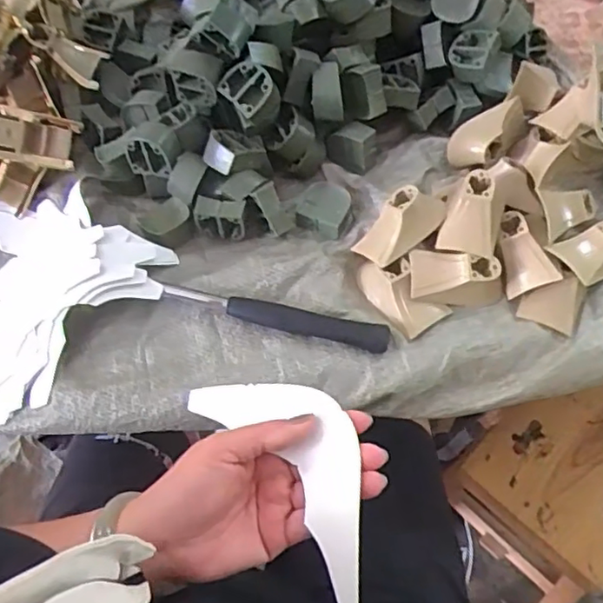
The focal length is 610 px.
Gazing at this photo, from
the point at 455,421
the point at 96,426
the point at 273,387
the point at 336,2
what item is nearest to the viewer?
the point at 273,387

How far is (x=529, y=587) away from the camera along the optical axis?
1018 millimetres

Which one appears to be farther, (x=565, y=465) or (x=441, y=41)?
(x=565, y=465)

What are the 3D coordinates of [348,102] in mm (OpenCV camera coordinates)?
(44, -185, 566)

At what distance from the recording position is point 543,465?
0.711 metres

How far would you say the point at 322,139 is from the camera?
586mm

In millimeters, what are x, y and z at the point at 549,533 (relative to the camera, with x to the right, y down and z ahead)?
(274, 256, 672)

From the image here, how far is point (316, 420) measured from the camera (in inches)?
14.57

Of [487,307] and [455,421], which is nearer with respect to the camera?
[487,307]

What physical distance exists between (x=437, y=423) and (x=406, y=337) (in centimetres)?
71.3

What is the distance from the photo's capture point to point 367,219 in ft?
1.831

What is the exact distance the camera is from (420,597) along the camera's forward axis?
0.511m

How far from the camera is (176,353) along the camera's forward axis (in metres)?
0.501

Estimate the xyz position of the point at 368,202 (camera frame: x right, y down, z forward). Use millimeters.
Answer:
(63, -92, 566)

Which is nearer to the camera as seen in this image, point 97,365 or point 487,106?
point 97,365

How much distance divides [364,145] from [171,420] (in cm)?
30.8

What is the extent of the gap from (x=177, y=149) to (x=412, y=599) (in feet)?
1.447

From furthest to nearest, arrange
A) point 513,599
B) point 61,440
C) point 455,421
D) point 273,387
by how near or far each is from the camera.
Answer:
point 455,421 > point 513,599 > point 61,440 > point 273,387

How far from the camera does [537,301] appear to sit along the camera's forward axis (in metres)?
0.508

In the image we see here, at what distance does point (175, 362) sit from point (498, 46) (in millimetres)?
436

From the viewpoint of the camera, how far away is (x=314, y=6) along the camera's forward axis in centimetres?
58.3

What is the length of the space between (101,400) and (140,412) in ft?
0.108

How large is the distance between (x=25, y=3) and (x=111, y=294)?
34.0 centimetres
